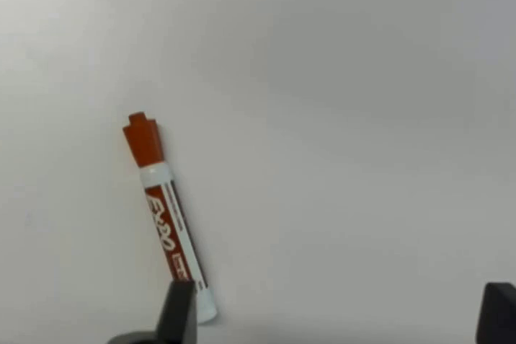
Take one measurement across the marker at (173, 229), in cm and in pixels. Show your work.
Physical span ~ 12.4 cm
Edge pixels: (135, 113), (204, 322)
Span in the image = sqrt((204 - 135)**2 + (322 - 113)**2) = 220 px
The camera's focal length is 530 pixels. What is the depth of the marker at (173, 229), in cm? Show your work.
Depth = focal length * physical span / span in the image = 530 * 12.4 / 220 = 29.9 cm
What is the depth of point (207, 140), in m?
0.30
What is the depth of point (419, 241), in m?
0.33
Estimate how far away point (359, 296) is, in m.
0.33
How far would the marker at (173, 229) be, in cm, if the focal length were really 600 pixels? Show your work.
Depth = focal length * physical span / span in the image = 600 * 12.4 / 220 = 33.8 cm
